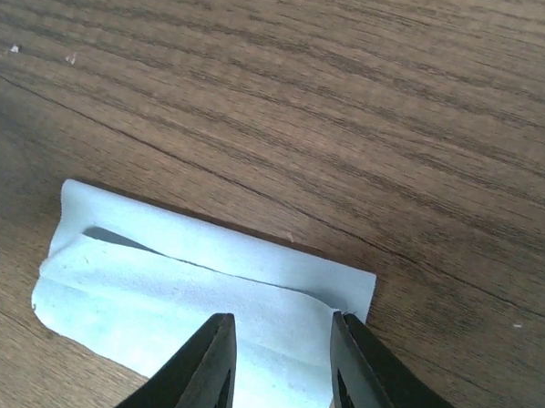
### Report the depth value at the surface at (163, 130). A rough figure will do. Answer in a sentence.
Along the camera's viewing axis, the surface at (163, 130) is 154 mm out.

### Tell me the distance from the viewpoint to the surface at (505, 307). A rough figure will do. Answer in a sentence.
The distance between the lens and the surface at (505, 307) is 120 mm.

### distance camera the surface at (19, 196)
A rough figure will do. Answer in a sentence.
The surface at (19, 196) sits 167 mm from the camera.

